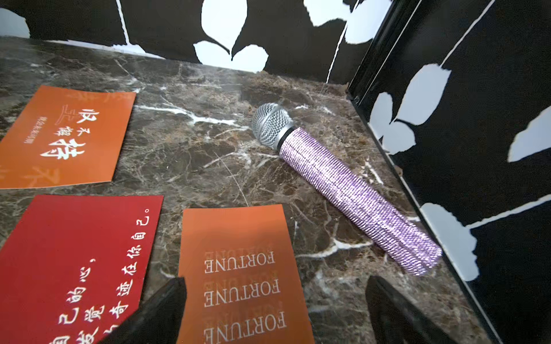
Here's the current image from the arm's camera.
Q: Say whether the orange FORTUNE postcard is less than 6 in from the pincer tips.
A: Yes.
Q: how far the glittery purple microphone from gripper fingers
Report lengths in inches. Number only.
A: 5.8
